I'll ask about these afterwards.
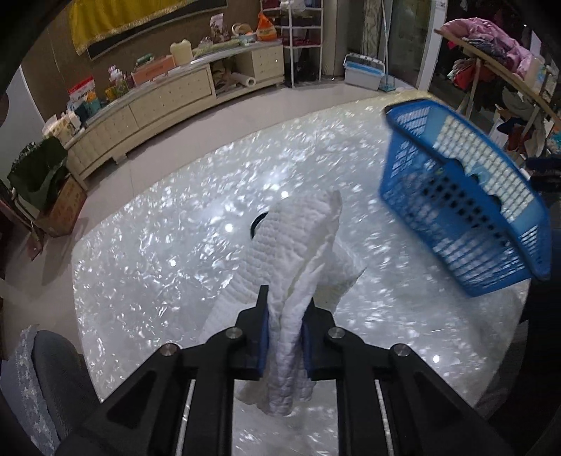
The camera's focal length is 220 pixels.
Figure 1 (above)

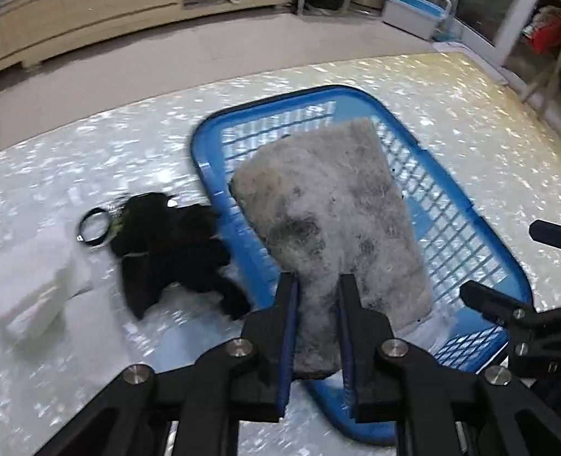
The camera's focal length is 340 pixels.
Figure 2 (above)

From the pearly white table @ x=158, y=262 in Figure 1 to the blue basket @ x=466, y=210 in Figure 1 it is 36 centimeters.
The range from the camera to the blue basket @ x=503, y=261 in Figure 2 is 23 centimeters.
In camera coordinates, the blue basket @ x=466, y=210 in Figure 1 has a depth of 15 centimeters.
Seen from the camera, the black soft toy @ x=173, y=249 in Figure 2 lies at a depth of 30 centimeters.
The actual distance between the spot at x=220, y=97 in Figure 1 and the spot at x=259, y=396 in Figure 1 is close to 160 centimeters.
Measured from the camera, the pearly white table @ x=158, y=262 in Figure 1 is 25 centimeters away.
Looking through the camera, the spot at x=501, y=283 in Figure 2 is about 23 centimeters away.
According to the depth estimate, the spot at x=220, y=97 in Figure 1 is 123 centimeters from the camera.
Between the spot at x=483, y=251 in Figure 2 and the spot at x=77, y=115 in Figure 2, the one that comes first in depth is the spot at x=483, y=251 in Figure 2.
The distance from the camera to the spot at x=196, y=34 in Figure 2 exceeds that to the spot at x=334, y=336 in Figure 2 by 120 centimeters.
